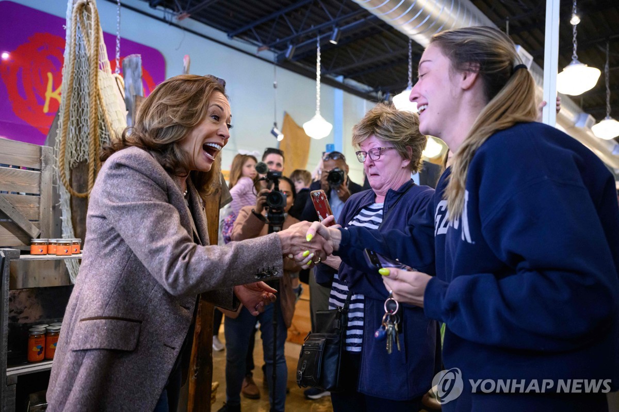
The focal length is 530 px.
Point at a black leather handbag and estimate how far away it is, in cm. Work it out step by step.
Location: (324, 350)
Opposite edges: (312, 386), (348, 293)
Size in pixels = sqrt((348 - 312)^2 + (386 - 293)^2) = 100 px
Real size ≈ 28.3 cm
Distance = focal length * real size / size in pixels = 530 * 28.3 / 100 = 150.0 cm
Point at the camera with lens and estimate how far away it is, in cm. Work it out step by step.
Location: (275, 202)
Opposite edges: (274, 171), (276, 231)
Size in pixels = sqrt((276 - 274)^2 + (231 - 171)^2) = 60 px
Real size ≈ 23.7 cm
Distance = focal length * real size / size in pixels = 530 * 23.7 / 60 = 209.3 cm
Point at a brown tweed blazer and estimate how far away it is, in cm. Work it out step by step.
Location: (142, 286)
Opposite edges: (84, 411), (188, 180)
Size in pixels = sqrt((188 - 84)^2 + (411 - 180)^2) = 253 px
Real size ≈ 58.2 cm
Distance = focal length * real size / size in pixels = 530 * 58.2 / 253 = 121.9 cm
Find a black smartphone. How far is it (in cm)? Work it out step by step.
Location: (383, 261)
Opposite edges: (365, 256), (414, 269)
Size in pixels = sqrt((414 - 365)^2 + (269 - 256)^2) = 51 px
Real size ≈ 10.8 cm
Distance = focal length * real size / size in pixels = 530 * 10.8 / 51 = 112.2 cm
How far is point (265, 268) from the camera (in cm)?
129.6
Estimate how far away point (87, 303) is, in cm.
120.7
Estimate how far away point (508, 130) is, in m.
1.015
